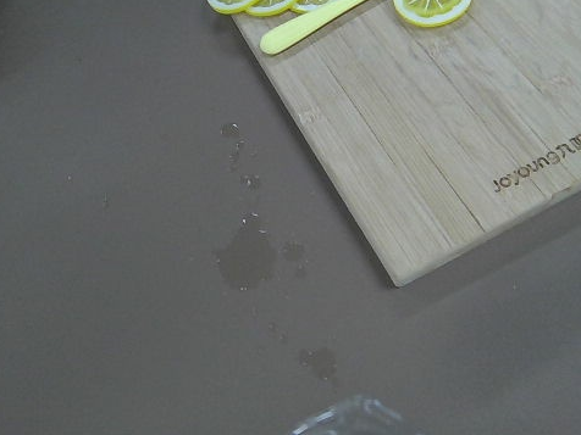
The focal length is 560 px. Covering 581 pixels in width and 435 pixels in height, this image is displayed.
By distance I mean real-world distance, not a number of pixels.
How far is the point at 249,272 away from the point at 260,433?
106 mm

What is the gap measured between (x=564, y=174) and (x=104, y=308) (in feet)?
1.063

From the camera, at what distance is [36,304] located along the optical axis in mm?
417

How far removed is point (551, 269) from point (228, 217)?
0.220 metres

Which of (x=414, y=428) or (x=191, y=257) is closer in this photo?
(x=414, y=428)

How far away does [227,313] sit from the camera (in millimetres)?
383

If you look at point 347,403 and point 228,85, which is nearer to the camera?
point 347,403

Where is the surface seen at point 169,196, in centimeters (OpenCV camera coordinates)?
(-9.3, -1.6, 43.4)

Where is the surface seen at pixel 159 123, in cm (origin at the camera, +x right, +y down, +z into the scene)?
(-10.8, -7.7, 46.7)

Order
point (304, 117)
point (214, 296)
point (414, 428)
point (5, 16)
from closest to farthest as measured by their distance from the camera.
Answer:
point (414, 428) < point (214, 296) < point (304, 117) < point (5, 16)

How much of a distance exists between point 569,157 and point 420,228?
10.6 centimetres

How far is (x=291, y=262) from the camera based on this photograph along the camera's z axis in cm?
38.9

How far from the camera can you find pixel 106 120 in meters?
0.481

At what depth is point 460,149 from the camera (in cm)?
38.0

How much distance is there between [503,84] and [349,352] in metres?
0.215

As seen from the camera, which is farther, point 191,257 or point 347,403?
point 191,257

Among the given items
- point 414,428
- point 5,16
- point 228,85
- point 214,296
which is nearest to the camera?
point 414,428

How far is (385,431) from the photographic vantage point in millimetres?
329

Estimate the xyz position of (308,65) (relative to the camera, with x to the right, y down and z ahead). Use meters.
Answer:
(0.014, -0.118, 0.438)

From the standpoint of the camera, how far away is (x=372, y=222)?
37.2cm

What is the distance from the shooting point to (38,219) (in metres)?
0.450

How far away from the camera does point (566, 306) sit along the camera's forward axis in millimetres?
339
